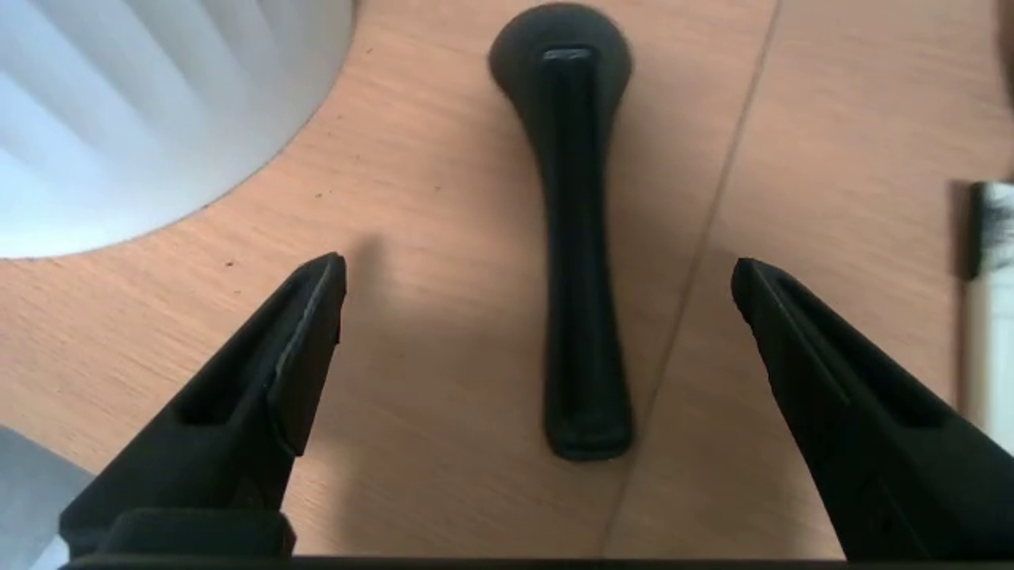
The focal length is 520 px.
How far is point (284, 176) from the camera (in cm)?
17.2
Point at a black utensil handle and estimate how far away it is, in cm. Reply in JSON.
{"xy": [590, 418], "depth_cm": 13.1}
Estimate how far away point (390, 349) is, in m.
0.147
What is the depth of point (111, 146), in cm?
13.4
